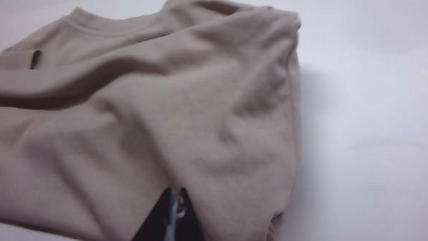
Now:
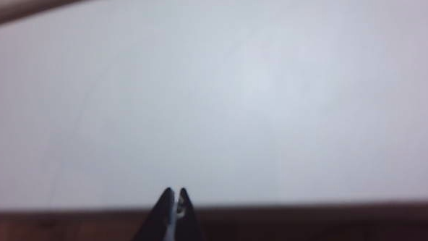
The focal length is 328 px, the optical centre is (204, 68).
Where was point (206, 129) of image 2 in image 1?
out of view
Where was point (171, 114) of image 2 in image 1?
out of view
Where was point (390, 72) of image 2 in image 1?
out of view
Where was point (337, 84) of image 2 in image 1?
out of view
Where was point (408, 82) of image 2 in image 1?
out of view
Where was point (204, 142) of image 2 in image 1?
out of view
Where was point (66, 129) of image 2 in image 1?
out of view
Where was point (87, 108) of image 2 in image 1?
out of view
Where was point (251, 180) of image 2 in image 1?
out of view
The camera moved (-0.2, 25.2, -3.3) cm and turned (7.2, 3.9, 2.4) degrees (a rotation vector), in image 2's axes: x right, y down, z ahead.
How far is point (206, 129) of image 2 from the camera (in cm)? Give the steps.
Match in image 1: out of view, so can't triangulate
Depth ≈ 17.3 cm
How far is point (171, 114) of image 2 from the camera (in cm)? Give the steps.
Match in image 1: out of view, so can't triangulate
Depth ≈ 18.7 cm
